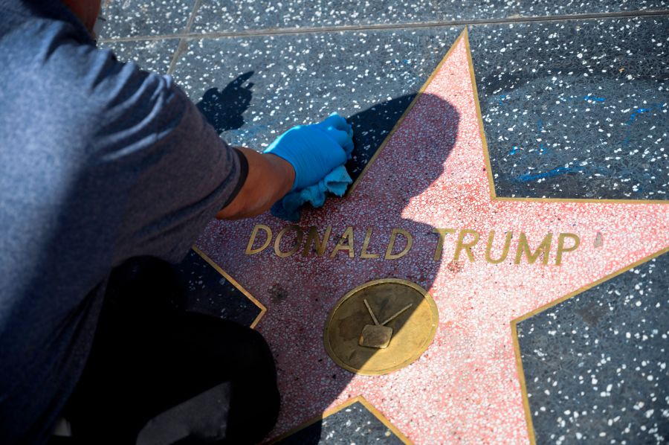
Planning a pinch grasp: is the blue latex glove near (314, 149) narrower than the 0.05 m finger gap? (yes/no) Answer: No.
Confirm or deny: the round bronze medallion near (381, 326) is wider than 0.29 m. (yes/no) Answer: No.
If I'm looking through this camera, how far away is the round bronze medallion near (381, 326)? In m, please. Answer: Around 1.223 m.
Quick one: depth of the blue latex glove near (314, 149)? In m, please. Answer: Around 1.344 m.
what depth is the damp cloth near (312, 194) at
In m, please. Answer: Around 1.356 m.
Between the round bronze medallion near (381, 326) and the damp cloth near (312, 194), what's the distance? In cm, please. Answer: Around 23.4 cm.
